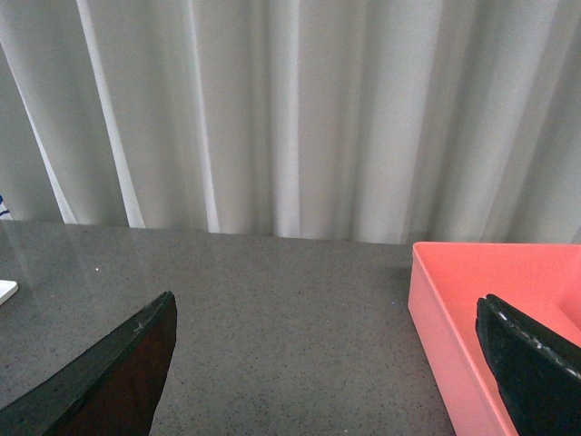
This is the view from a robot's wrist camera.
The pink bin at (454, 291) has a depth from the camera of 52 cm.
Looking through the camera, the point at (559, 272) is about 51 cm away.
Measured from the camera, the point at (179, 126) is 66 cm away.
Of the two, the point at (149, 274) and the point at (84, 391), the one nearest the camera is the point at (84, 391).
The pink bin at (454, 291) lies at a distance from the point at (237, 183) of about 41 cm.
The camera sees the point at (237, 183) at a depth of 68 cm.
